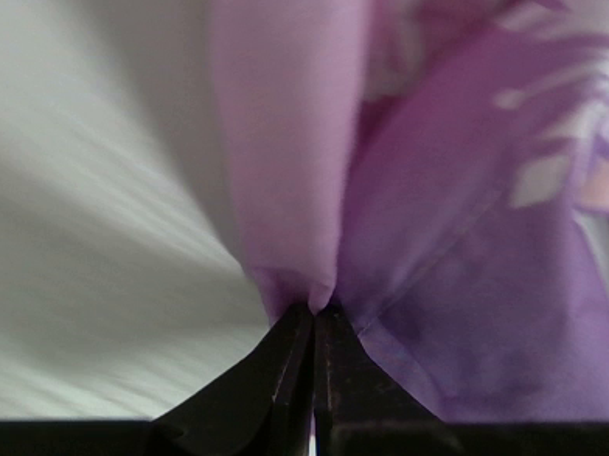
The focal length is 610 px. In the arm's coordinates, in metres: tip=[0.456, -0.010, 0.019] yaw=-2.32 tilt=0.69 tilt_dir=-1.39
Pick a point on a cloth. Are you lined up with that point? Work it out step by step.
Cloth: pixel (566, 64)
Spot straight below the gripper: (312, 316)
Error right in the image ≈ 0.064 m
Error up in the image ≈ 0.057 m
Image right, in the arm's axes = (cos(yaw), sin(yaw)) = (cos(-2.32), sin(-2.32)) = (-0.681, -0.732)
Image up, in the arm's axes = (-sin(yaw), cos(yaw)) = (0.732, -0.681)
Move = error right × image right + error up × image up = 0.064 × (-0.681, -0.732) + 0.057 × (0.732, -0.681) = (-0.002, -0.086) m
Goal = tip + move = (0.456, -0.010) + (-0.002, -0.086) = (0.454, -0.096) m
Distance to move = √((-0.002)² + (-0.086)²) = 0.086 m
Lined up (within 0.02 m)? 0.086 ≥ 0.02, so no
